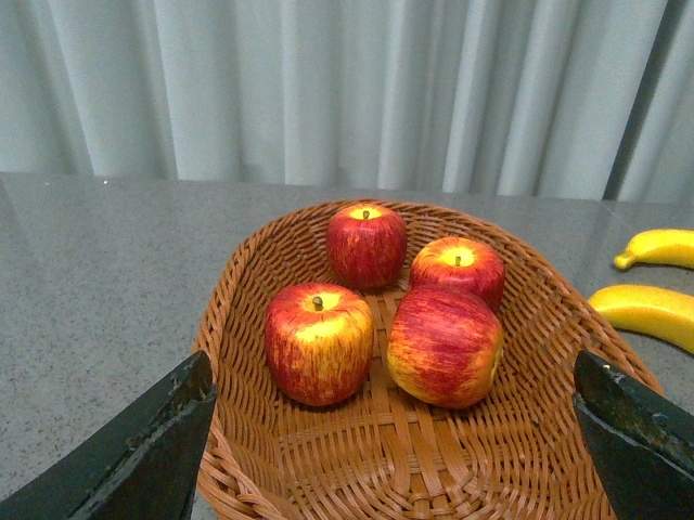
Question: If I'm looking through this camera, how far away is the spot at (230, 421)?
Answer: 20.4 centimetres or so.

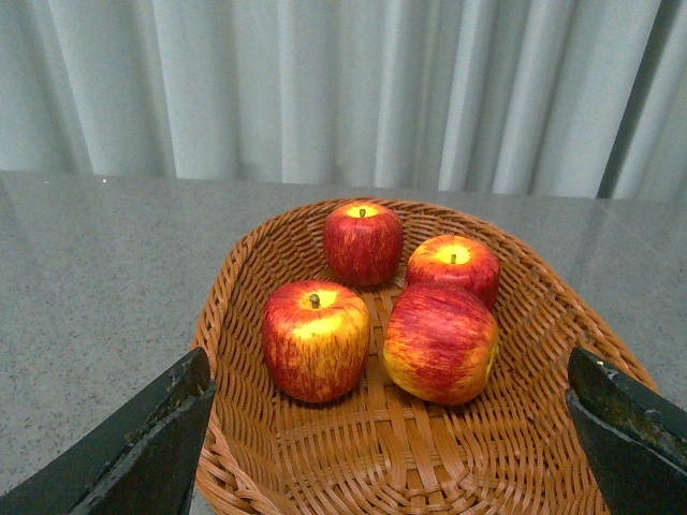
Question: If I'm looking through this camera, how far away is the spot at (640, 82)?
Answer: 58.2 centimetres or so.

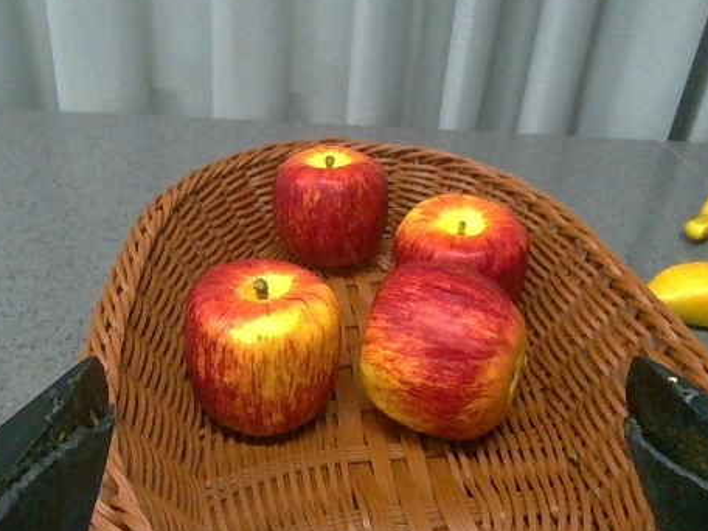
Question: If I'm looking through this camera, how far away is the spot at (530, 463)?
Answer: 27.1 centimetres or so.

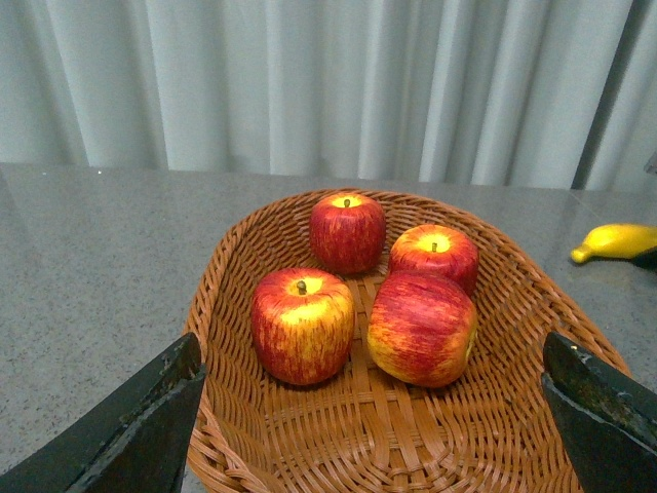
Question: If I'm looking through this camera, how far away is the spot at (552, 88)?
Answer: 59.8 centimetres or so.

